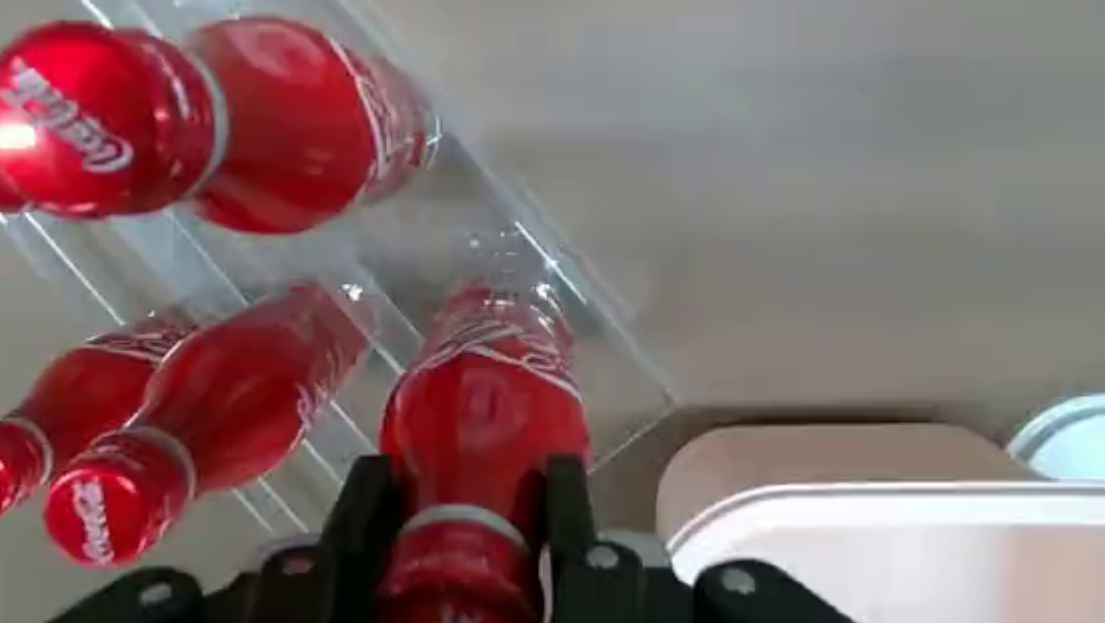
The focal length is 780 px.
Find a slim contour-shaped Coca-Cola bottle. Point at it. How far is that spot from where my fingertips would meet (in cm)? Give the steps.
Where the fingertips would meet: pixel (474, 487), depth ≈ 15.6 cm
Slim contour-shaped Coca-Cola bottle: pixel (231, 401), depth ≈ 22.6 cm
Forward = object depth − fingertip depth = 22.6 − 15.6 = 7.0 cm
Right of the fingertips ≈ -7.5 cm
Down from the fingertips ≈ 0.0 cm
Straight-line distance = √(forward² + right² + down²) = √(7.0² + (-7.5)² + 0.0²) = 10.3 cm
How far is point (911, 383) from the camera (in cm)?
43.6
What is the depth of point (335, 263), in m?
0.445
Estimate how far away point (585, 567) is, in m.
0.105
